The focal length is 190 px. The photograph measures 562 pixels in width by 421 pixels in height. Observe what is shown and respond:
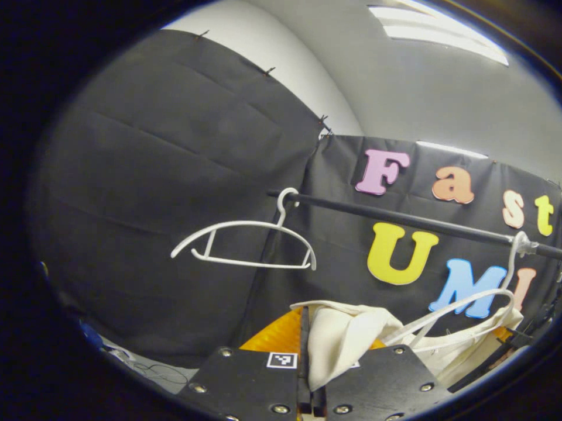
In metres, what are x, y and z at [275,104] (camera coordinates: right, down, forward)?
(-0.067, -0.793, 1.058)

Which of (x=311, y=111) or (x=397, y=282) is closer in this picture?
(x=397, y=282)

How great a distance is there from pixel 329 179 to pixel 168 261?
106.9 cm

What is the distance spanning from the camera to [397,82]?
1.285 metres

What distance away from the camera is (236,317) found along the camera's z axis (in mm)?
1009

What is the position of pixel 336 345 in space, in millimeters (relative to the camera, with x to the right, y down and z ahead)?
(26, 84, 72)

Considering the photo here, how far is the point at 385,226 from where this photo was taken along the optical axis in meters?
0.824

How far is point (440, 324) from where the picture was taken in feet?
1.428

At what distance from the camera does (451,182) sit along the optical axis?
67.7 cm

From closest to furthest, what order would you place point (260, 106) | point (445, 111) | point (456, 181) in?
point (456, 181)
point (260, 106)
point (445, 111)

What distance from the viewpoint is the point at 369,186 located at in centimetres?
97.4

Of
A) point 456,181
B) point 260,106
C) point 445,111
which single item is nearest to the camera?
point 456,181

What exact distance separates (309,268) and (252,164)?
0.736m

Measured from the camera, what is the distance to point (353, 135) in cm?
116.8

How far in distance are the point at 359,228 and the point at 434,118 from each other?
2072mm

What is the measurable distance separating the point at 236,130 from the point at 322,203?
2.658 feet

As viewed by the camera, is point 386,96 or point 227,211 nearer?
point 227,211

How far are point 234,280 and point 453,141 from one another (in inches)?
118.27

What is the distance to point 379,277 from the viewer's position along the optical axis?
0.740m

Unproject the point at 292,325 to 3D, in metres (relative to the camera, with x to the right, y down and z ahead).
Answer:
(0.004, 0.089, 0.104)

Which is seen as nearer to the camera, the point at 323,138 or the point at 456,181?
the point at 456,181

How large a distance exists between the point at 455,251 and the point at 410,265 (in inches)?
9.71

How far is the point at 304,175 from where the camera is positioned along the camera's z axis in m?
1.267
